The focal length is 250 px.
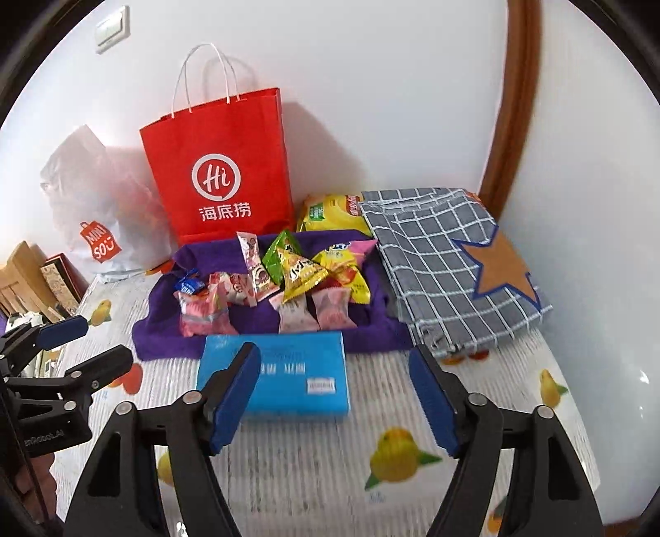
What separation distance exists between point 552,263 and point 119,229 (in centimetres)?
82.7

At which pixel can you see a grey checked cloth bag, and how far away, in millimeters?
[437,264], 380 millimeters

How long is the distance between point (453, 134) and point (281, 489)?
64.7cm

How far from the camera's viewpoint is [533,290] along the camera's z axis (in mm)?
321

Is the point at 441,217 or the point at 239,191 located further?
the point at 441,217

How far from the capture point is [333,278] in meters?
0.348

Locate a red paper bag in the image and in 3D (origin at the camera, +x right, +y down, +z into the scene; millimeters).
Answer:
(219, 165), at (-176, -176, 328)

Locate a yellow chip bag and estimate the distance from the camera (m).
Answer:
(330, 213), 0.453 m

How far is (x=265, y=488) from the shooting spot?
18.7 centimetres

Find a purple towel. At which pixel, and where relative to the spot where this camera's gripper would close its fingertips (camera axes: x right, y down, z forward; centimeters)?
(256,322), offset (-10.9, 2.0, 20.5)

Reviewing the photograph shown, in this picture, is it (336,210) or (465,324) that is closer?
(465,324)

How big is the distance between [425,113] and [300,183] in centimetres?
29.2

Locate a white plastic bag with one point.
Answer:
[99,207]

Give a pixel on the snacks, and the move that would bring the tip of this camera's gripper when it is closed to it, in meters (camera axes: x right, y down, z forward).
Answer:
(289, 277), offset (-0.061, -0.042, 0.199)

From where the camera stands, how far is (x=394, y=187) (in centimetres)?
51.5

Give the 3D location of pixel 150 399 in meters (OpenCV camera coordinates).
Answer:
(-0.244, 0.155, 0.243)

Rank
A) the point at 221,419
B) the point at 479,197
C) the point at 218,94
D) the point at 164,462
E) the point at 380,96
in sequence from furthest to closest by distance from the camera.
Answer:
the point at 479,197, the point at 380,96, the point at 218,94, the point at 164,462, the point at 221,419

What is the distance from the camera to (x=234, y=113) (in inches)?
10.58

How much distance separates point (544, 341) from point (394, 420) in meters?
0.286

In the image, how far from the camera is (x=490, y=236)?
408 millimetres

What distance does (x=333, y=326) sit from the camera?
311mm

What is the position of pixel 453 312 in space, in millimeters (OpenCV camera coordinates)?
(157, 40, 310)

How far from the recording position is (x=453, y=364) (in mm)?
288
